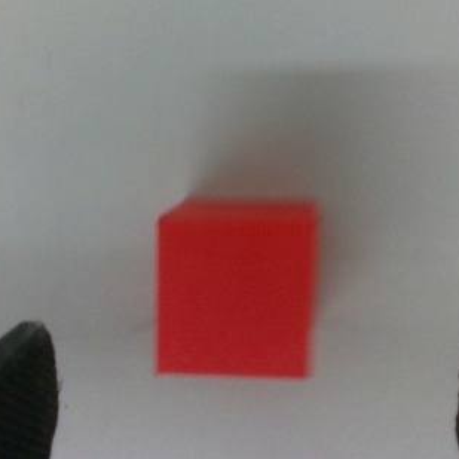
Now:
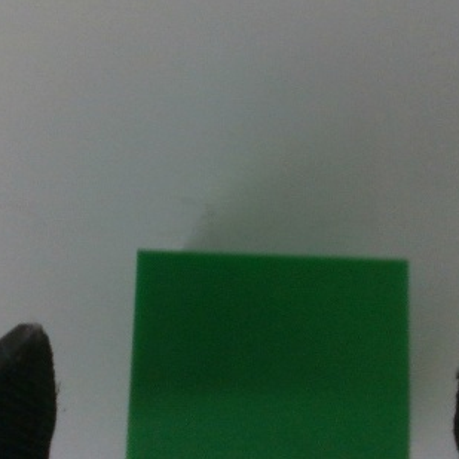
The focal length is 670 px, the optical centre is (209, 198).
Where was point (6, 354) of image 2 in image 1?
on the gripper
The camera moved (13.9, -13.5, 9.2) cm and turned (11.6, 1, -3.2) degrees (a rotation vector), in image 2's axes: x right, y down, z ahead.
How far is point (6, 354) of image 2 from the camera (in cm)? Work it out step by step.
Same point in image 1: it moves with the camera, so can't triangulate
Depth by eye ~ 10.1 cm
